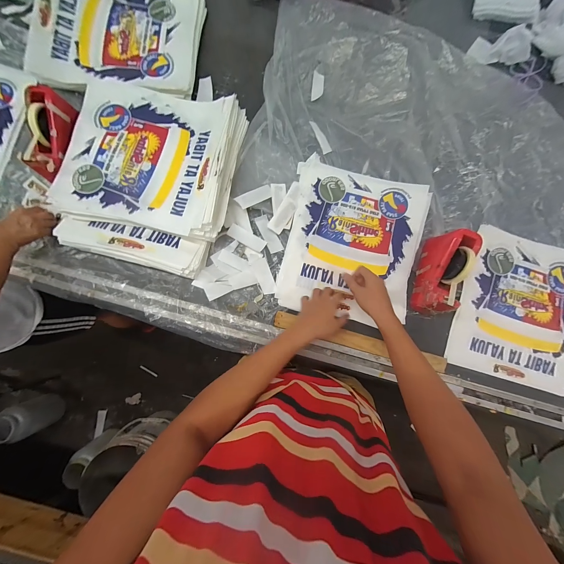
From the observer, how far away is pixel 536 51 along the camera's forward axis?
787 millimetres

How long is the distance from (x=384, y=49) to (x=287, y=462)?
1.052 m

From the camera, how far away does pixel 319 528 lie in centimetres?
22.1

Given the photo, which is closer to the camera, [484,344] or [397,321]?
[397,321]

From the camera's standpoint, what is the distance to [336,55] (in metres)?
0.712

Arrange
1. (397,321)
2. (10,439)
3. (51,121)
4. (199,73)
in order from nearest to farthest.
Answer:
(397,321), (51,121), (199,73), (10,439)

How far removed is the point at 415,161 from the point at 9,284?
104.2 cm

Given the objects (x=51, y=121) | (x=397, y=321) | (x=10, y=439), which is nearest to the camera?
(x=397, y=321)

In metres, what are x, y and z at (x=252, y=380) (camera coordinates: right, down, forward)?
(-0.052, 0.172, 0.424)

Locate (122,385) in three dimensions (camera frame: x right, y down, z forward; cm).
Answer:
(-89.1, 57.6, 135.2)

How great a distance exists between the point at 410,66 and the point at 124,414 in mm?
1953

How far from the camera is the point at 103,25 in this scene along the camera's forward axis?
0.649m

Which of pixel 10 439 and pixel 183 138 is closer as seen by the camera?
pixel 183 138

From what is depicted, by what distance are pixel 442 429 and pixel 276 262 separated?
45.9 centimetres

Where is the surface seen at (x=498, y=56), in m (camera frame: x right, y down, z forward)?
(0.670, -0.696, 0.749)

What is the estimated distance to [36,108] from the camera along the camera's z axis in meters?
0.525

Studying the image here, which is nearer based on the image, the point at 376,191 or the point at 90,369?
the point at 376,191

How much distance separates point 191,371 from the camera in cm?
139.1

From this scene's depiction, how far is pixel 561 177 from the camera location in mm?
701

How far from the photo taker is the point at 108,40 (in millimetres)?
648

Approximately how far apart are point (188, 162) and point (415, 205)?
1.930 ft

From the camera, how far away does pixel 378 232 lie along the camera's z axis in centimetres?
64.4

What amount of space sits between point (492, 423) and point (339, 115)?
1.759 meters
